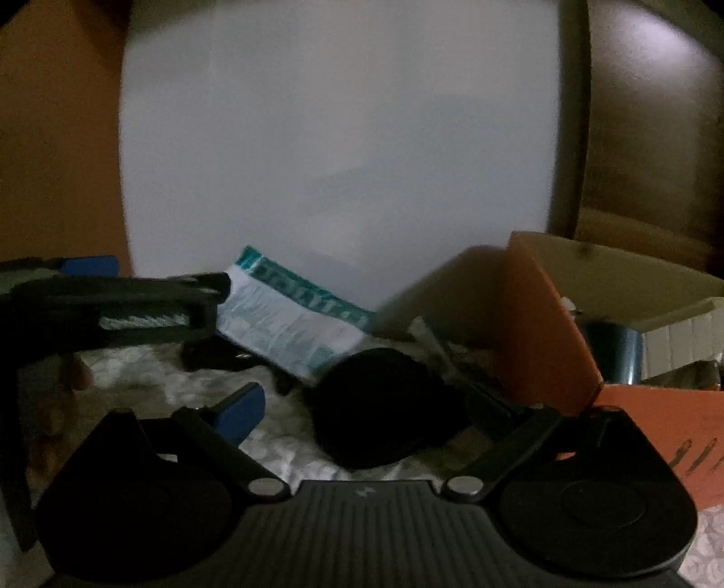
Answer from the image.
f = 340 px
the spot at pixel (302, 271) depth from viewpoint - 0.309 m.
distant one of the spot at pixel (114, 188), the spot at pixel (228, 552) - The spot at pixel (114, 188).
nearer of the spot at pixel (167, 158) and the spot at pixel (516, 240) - The spot at pixel (516, 240).
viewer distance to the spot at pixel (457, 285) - 0.294 m.
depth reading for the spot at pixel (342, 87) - 0.242 m.
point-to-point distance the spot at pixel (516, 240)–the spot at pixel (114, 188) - 0.416 m.
